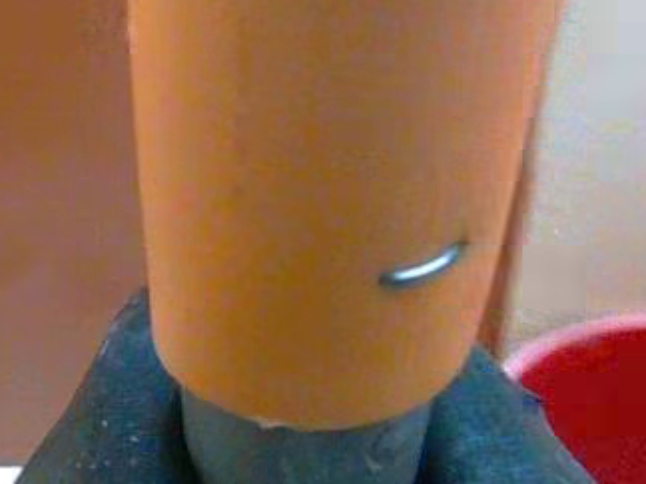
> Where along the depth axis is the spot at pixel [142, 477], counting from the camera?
approx. 61 mm
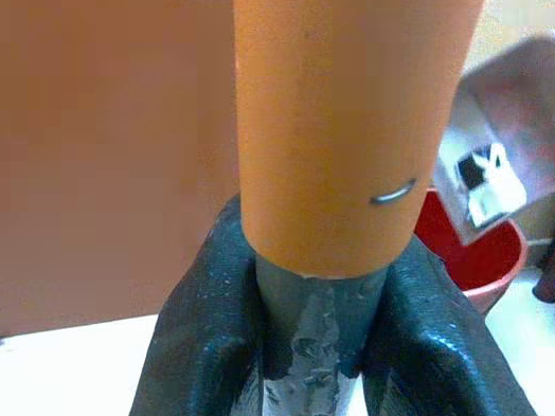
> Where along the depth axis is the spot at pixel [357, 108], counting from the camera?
approx. 52 mm
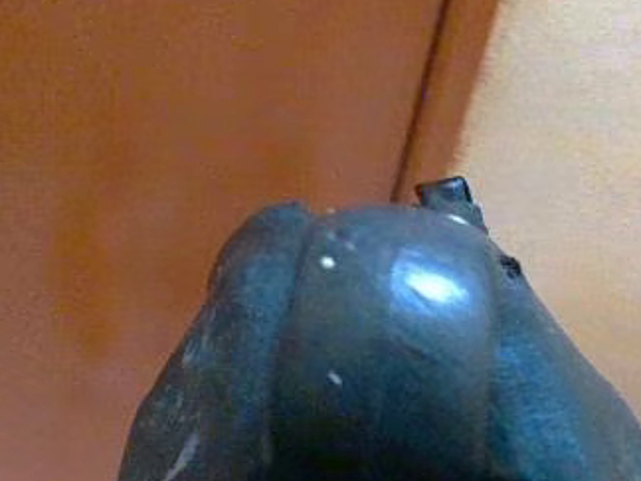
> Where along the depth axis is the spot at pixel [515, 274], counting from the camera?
approx. 78 mm
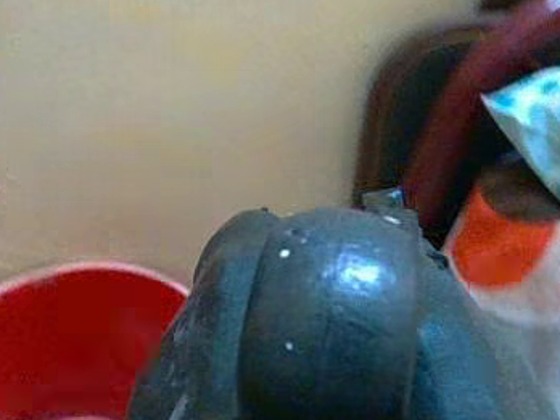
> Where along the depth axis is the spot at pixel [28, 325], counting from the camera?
approx. 788 mm
